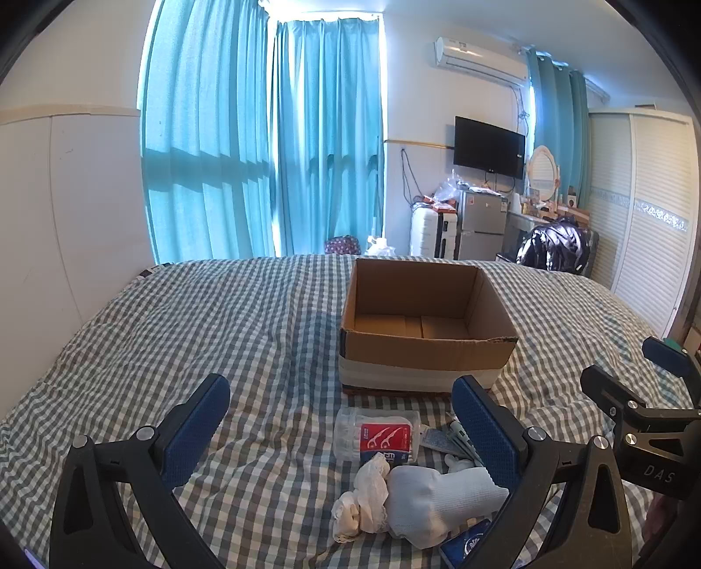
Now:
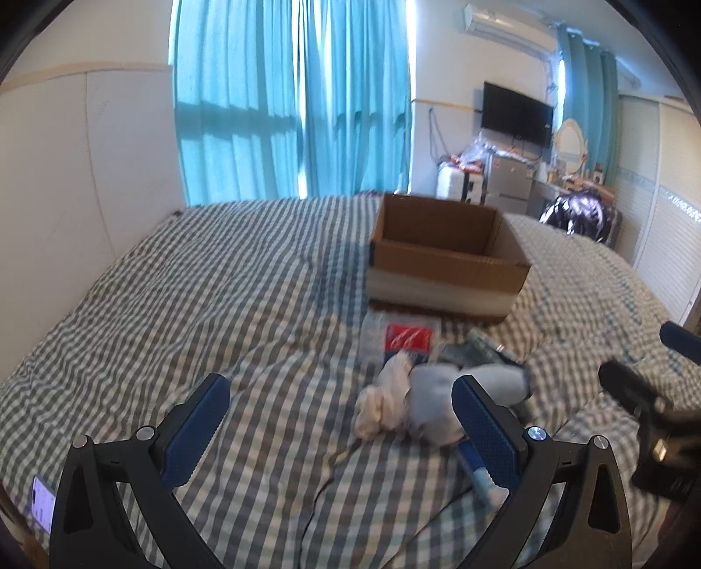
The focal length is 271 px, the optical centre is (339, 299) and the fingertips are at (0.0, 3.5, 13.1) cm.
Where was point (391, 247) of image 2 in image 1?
[364, 335]
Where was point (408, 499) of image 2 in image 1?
out of view
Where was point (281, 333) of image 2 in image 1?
[250, 429]
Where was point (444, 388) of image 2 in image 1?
[425, 500]
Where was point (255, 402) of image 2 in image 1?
[228, 508]
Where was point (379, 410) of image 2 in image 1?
[357, 519]
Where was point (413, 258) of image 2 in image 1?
[389, 346]
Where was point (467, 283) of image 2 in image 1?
[449, 367]
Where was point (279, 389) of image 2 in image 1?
[252, 493]
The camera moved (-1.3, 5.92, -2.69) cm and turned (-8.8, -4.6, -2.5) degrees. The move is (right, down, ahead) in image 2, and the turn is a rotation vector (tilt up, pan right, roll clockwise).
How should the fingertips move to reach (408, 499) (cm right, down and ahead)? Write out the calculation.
In image 1: out of view, so can't triangulate
Estimated depth ~ 16.7 cm
Right of the camera ~ 5.5 cm
Down from the camera ~ 15.9 cm
Offset = (right, down, depth) - fingertips = (5.5, 15.9, 16.7) - (0.0, 3.5, 13.1) = (5.5, 12.4, 3.6) cm
Would the fingertips close on that exact spot? no
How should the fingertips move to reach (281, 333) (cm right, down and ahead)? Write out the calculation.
In image 1: (250, 429)
Lens distortion: too large to triangulate
Estimated depth ~ 32.7 cm
Right of the camera ~ -7.2 cm
Down from the camera ~ 4.2 cm
Offset = (right, down, depth) - fingertips = (-7.2, 4.2, 32.7) - (0.0, 3.5, 13.1) = (-7.2, 0.7, 19.6) cm
Would the fingertips close on that exact spot? no
